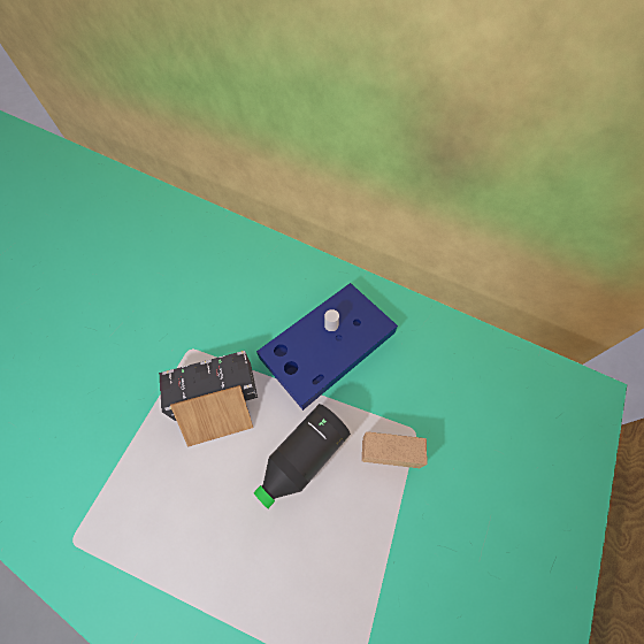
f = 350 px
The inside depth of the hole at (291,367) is 3 centimetres.
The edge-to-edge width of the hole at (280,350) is 2 centimetres.
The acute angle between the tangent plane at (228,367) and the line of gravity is 90 deg.
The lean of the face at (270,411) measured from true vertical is 90 deg.
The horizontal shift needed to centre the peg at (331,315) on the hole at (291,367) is 11 centimetres.
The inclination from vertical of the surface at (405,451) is 90 deg.
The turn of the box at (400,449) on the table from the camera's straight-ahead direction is 83 deg.
